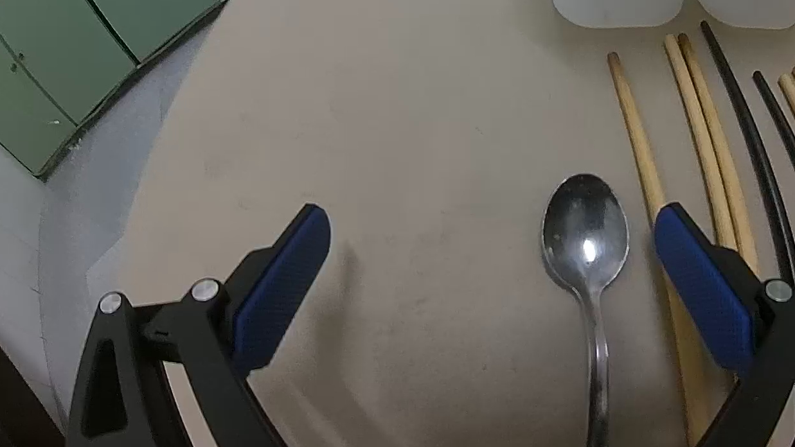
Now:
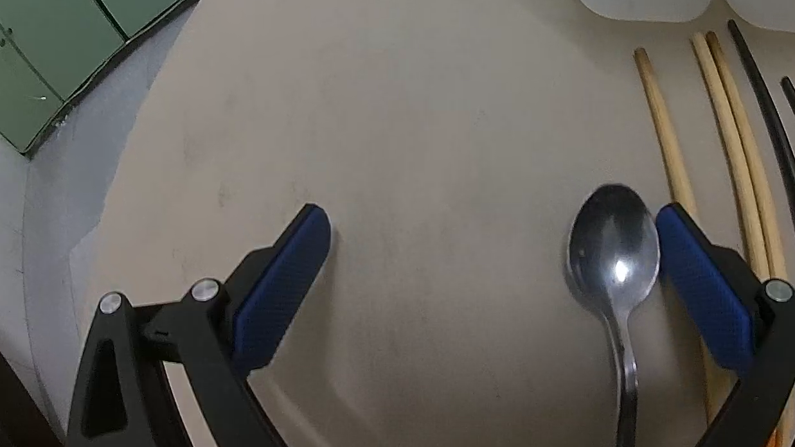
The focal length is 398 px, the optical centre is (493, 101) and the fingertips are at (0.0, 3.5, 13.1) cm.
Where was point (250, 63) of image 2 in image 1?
[263, 82]
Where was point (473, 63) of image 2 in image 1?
[463, 75]
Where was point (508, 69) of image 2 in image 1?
[494, 78]
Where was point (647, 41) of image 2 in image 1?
[620, 46]
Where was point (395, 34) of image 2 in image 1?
[393, 52]
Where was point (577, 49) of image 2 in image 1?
[556, 57]
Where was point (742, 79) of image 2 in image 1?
[713, 76]
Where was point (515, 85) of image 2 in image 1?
[500, 92]
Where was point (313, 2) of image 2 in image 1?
[319, 24]
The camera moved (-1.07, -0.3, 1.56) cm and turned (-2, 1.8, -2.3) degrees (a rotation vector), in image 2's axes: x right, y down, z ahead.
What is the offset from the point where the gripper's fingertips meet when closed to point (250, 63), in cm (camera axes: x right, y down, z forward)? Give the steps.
Same point in image 1: (263, 82)
Lens distortion: too large to triangulate
Depth by eye ~ 16.5 cm
Right of the camera ~ -11.7 cm
Down from the camera ~ -1.8 cm
From the fingertips = (right, down, depth) - fingertips = (-11.7, -1.8, 16.5) - (0.0, 3.5, 13.1) = (-11.7, -5.3, 3.4) cm
Would the fingertips close on that exact spot? no
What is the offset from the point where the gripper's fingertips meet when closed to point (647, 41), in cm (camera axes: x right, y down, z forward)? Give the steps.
Same point in image 1: (620, 46)
Lens distortion: small
Without the rotation = (620, 46) rotated by (2, -1.8, 2.3) degrees = (609, 37)
Disparity in x = 609 - 647 = -38 px
Pixels from centre = 609 - 493 = 116 px
Depth = (focal length * move right - pixels from centre * move ahead) / disparity = (398 * (-1.07) - 116 * 1.56) / (-38) = (-425.86 - 180.96) / (-38) = -606.82 / (-38) = 16.0 cm
Right of the camera ~ 6.6 cm
Down from the camera ~ -2.6 cm
From the fingertips = (right, down, depth) - fingertips = (6.6, -2.6, 16.0) - (0.0, 3.5, 13.1) = (6.6, -6.1, 2.9) cm
Would the fingertips close on that exact spot? no
